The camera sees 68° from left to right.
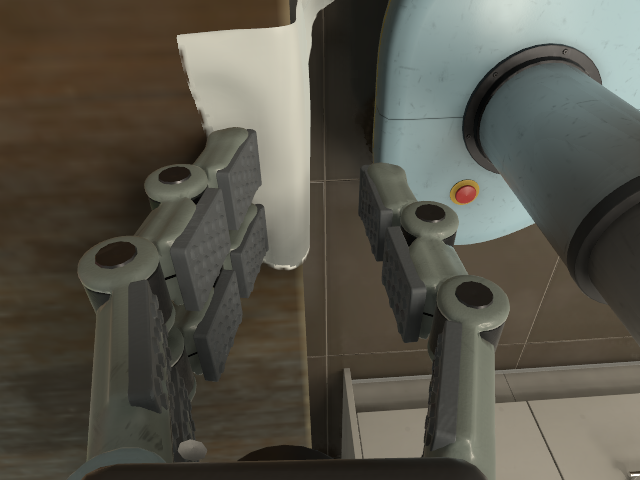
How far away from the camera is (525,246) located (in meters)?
1.193

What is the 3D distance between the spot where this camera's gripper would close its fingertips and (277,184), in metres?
0.013

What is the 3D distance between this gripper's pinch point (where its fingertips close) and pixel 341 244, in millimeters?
1006

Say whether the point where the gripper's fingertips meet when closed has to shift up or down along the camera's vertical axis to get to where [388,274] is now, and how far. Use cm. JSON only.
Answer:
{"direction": "down", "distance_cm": 2.0}

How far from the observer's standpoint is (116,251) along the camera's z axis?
0.302 ft

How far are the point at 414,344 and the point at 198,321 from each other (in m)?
1.357

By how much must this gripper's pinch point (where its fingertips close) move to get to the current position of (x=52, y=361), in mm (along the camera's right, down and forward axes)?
(-108, 62, 53)

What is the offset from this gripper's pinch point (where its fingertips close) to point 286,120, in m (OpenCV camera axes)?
(-0.006, -0.023, -0.009)

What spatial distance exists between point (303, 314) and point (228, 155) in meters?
0.087

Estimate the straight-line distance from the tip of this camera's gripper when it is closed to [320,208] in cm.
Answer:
93.8

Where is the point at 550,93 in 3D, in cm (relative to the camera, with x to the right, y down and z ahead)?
(27.4, -17.4, 56.3)

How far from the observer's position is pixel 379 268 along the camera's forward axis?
1206mm

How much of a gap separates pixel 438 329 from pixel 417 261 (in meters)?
0.016

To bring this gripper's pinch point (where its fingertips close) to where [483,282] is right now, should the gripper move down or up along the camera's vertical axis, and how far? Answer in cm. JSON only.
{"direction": "down", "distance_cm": 2.0}

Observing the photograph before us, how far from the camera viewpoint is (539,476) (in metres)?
1.185

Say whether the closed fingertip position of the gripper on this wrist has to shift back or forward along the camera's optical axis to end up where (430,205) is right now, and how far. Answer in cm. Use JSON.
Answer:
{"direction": "back", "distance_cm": 2.0}

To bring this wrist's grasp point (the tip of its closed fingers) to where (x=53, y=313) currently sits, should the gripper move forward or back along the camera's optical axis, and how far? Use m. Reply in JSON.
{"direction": "forward", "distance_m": 0.036}

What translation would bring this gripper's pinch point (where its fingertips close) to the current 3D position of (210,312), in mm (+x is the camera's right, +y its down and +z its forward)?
(-23, 29, -29)

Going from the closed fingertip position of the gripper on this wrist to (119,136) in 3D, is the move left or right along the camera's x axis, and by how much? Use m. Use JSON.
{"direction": "left", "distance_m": 0.055}

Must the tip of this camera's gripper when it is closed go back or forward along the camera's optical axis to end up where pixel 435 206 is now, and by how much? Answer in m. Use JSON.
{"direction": "back", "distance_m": 0.020}
